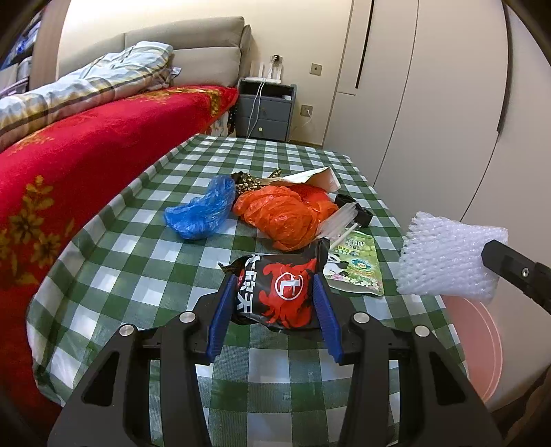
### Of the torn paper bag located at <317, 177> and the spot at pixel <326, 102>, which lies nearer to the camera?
The torn paper bag located at <317, 177>

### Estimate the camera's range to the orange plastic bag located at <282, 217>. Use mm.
Roughly 223 millimetres

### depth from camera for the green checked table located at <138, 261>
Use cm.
Roughly 19.9 centimetres

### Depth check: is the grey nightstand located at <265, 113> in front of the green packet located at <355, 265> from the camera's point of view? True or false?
False

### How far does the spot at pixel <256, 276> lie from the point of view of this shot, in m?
Roughly 0.113 metres

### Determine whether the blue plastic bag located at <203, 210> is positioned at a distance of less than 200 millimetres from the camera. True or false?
False

